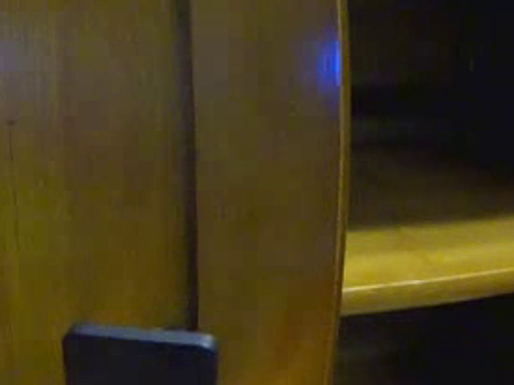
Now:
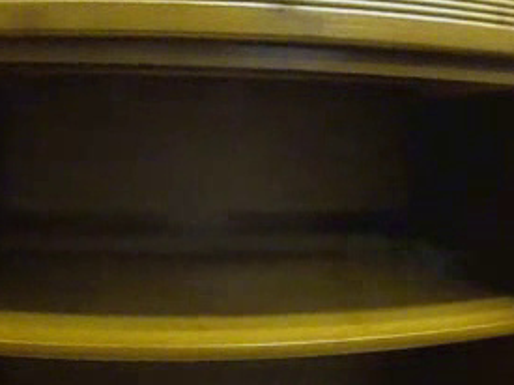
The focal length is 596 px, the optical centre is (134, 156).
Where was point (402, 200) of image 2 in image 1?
[442, 90]
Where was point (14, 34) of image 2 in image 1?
out of view
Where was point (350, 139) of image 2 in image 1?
[368, 7]
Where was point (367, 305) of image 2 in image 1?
[420, 237]
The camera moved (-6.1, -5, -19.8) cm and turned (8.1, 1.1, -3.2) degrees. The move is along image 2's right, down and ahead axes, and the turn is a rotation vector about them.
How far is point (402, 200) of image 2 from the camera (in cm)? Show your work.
Match in image 1: (442, 90)
Lens distortion: too large to triangulate
Depth by eye ≈ 77.3 cm
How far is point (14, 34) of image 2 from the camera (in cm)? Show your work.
Match in image 1: out of view, so can't triangulate
Depth by eye ≈ 37.8 cm
